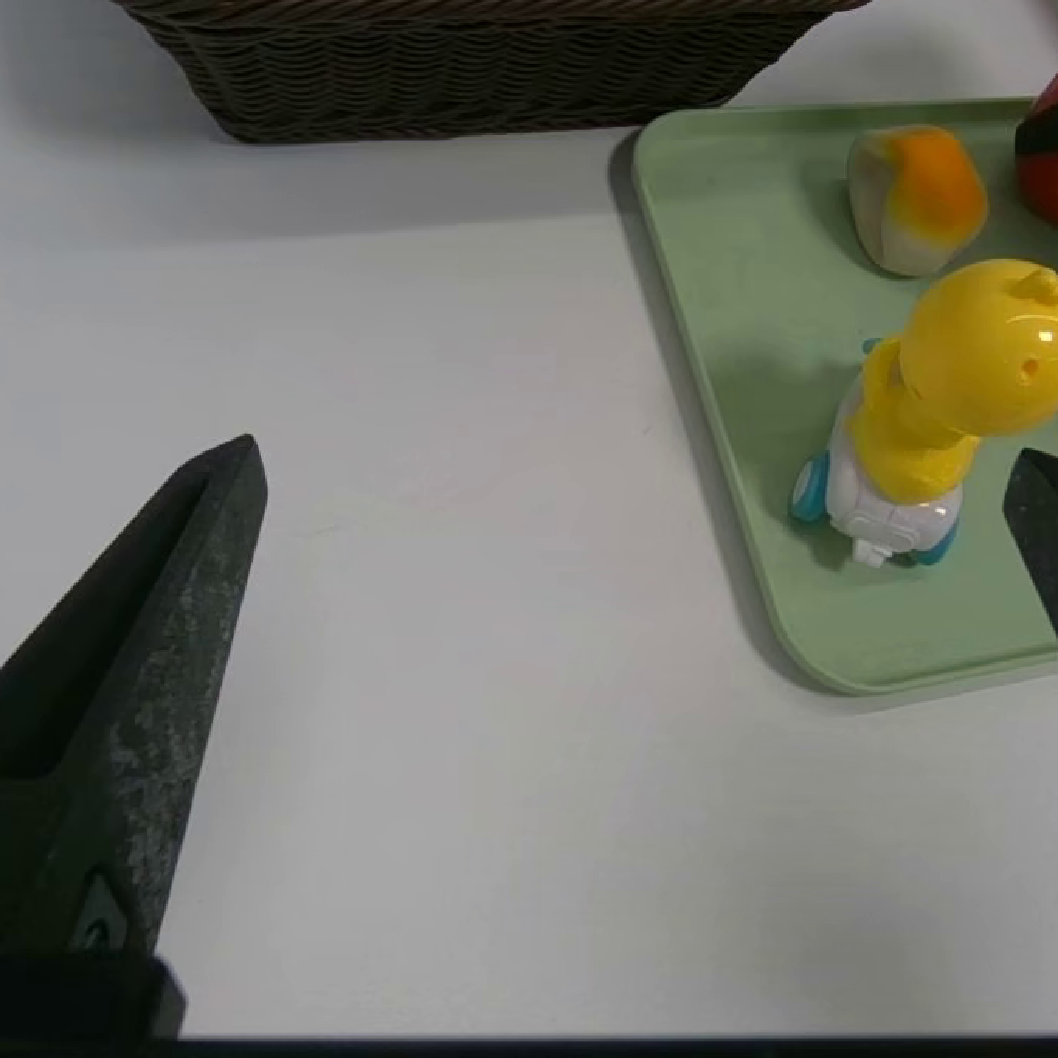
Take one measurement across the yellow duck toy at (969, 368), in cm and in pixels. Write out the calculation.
Actual size ~ 11.0 cm
Edges: (841, 530), (1050, 268)
Size in the image = sqrt((1050 - 841)**2 + (530 - 268)**2) = 335 px
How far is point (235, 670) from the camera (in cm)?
32.2
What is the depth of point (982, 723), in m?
0.352
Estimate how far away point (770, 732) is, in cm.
34.0
